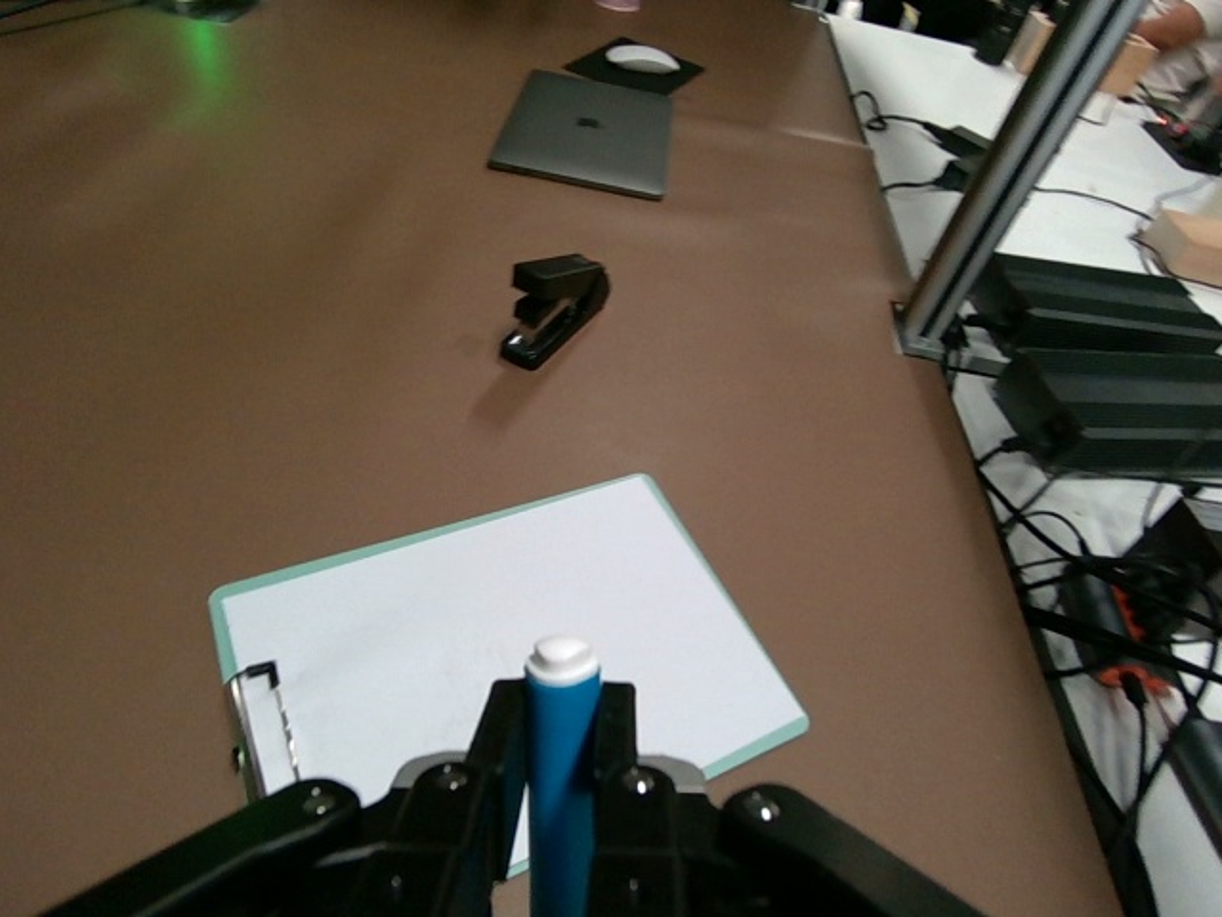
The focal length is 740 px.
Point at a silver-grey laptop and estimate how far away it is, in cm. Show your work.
Pixel: (583, 132)
Edge pixels: (509, 118), (666, 148)
Size in the image = sqrt((666 - 509)^2 + (148 - 118)^2) = 160 px
Actual size ≈ 20.7 cm
Distance = focal length * actual size / size in the image = 740 * 20.7 / 160 = 95.7 cm
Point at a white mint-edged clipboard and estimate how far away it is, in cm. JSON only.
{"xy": [388, 639], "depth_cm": 44.5}
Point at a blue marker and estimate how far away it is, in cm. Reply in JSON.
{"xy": [562, 667], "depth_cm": 14.5}
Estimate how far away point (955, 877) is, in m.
0.410
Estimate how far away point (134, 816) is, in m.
0.361
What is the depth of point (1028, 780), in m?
0.458
